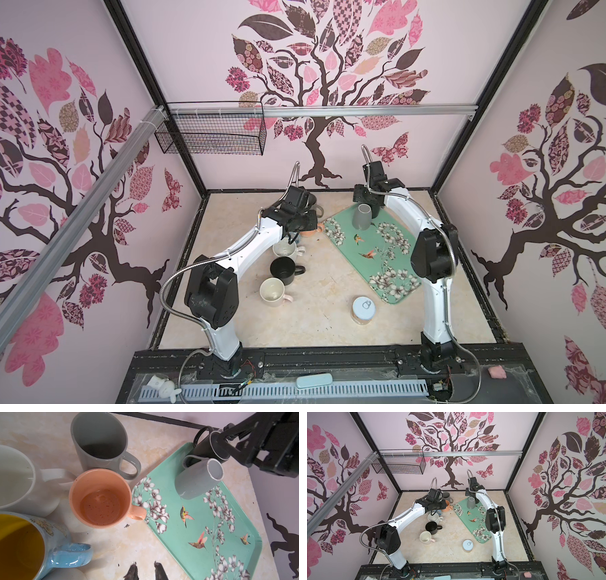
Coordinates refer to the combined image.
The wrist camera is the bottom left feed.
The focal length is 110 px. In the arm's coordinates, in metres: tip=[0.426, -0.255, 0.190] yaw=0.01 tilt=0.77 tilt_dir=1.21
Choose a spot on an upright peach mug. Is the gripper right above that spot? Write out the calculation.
Upright peach mug: at (100, 498)
Where the gripper would land: (117, 550)
Offset right in the image ≈ -0.046 m
Offset up in the image ≈ 0.105 m
Image right, in the arm's axes = (cos(yaw), sin(yaw)) = (cos(0.01), sin(0.01)) = (1.000, 0.010)
Image up, in the arm's axes = (-sin(yaw), cos(yaw)) = (-0.010, 1.000)
Move = offset right × image right + offset up × image up = -0.046 × (1.000, 0.010) + 0.105 × (-0.010, 1.000) = (-0.047, 0.105) m
Goal = tip + move = (0.426, -0.255) + (-0.047, 0.105) = (0.379, -0.150) m
Length of the move = √((-0.047)² + 0.105²) = 0.115 m
Lined up (within 0.02 m)? 0.115 ≥ 0.02, so no
